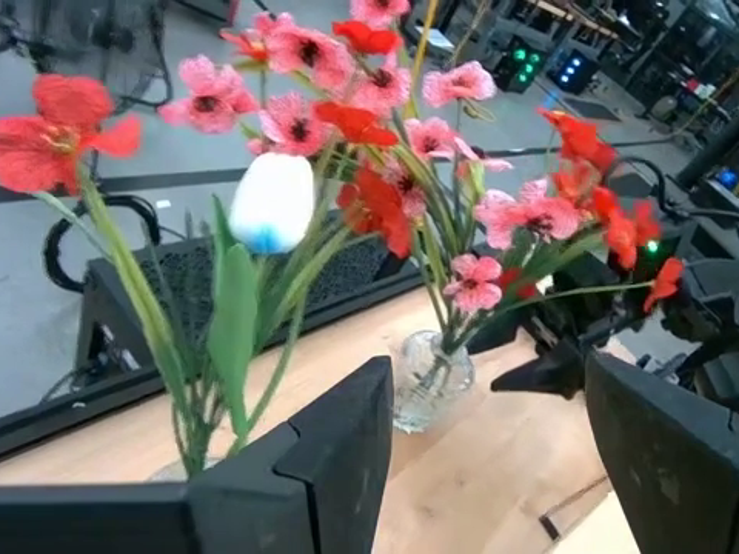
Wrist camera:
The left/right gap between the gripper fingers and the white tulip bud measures 3.3 inches left.
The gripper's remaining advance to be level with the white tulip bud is 4.8 inches.
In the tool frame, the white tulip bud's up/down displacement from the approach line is 0.4 inches up.
